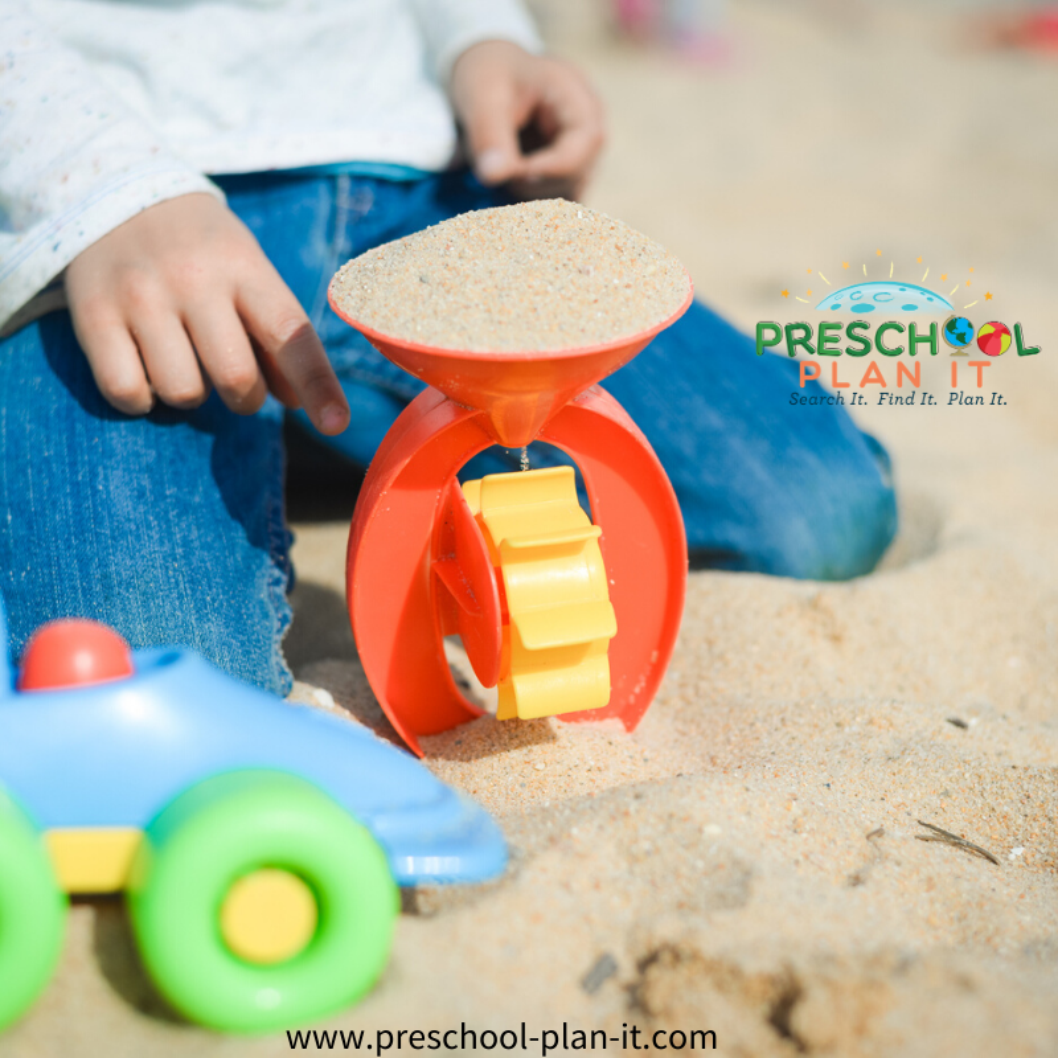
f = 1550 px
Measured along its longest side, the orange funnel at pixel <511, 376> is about 11.3 cm.
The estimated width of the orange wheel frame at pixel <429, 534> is 12.1 cm.
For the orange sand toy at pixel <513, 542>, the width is 12.1 cm.
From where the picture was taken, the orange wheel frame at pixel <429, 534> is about 57.3 cm away.
